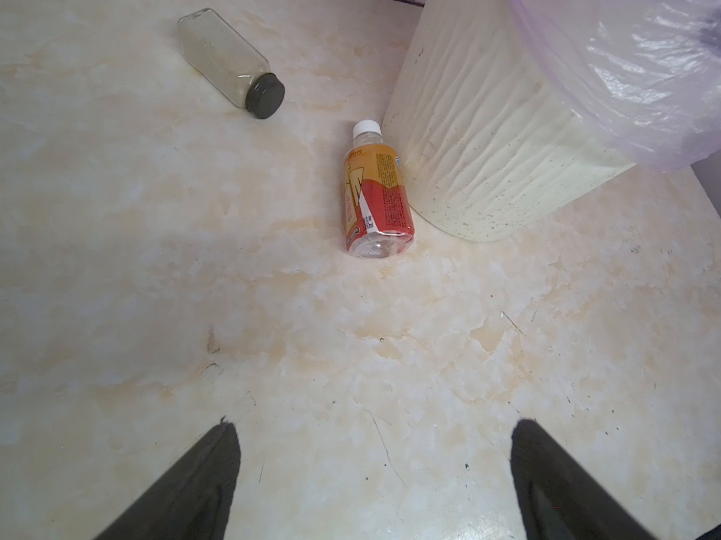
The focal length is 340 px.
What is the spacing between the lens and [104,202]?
0.285 m

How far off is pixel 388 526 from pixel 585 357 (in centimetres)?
26.6

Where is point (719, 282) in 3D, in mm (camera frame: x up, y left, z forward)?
(-18, -534, 495)

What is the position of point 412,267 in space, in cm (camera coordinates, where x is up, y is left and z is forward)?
(0.3, -5.4, 35.0)

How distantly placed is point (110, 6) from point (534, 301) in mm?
536

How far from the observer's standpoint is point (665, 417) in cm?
38.1

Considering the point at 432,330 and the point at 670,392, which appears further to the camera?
the point at 670,392

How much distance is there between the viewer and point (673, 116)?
185 mm

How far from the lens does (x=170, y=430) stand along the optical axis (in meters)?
0.249

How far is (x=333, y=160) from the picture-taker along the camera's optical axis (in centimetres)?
36.5

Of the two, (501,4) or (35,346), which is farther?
(35,346)

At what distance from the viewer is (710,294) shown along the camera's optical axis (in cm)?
48.0

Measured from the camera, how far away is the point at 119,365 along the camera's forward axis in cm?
25.3

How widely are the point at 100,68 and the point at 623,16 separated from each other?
41.2 centimetres

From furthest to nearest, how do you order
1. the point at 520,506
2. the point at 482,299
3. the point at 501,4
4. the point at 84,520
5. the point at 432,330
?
the point at 482,299 → the point at 432,330 → the point at 84,520 → the point at 501,4 → the point at 520,506

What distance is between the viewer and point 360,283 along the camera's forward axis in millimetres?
327

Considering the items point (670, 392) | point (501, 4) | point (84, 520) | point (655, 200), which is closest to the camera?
point (501, 4)

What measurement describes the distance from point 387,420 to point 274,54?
0.386 meters

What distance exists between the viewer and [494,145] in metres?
0.263

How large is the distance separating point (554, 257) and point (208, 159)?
39.7cm

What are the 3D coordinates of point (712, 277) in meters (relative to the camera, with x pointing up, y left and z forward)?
(-0.010, -0.523, 0.495)

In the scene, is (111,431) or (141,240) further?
(141,240)

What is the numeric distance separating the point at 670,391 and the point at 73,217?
621 mm
